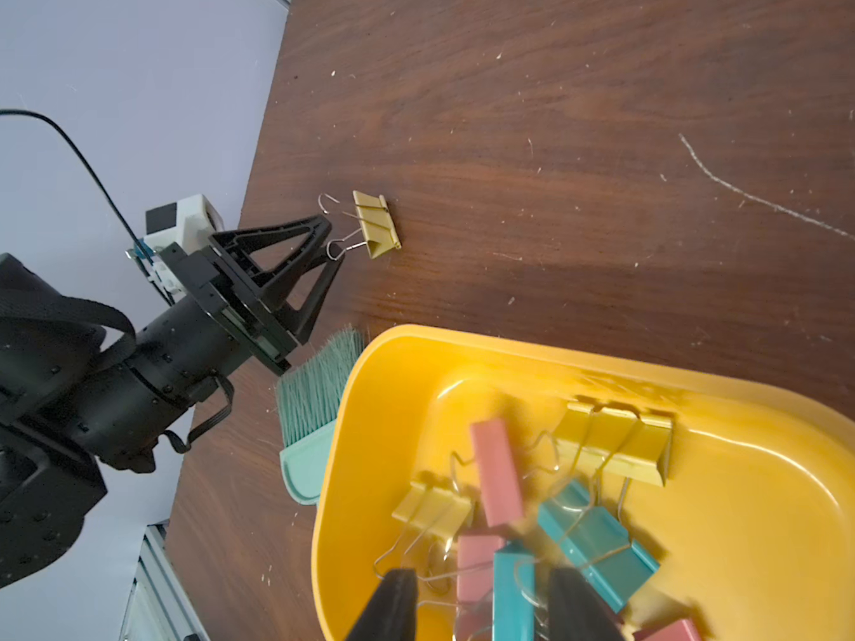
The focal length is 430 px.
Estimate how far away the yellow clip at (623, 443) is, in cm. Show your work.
True size ≈ 5.2 cm
Edge pixels: (554, 431), (669, 451)
Apparent size = sqrt((669 - 554)^2 + (451 - 431)^2) = 117 px
Distance from the camera = focal length * true size / apparent size = 430 * 5.2 / 117 = 19.1 cm
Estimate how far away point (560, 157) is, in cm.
26.0
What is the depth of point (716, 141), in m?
0.206
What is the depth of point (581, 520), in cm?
20.3
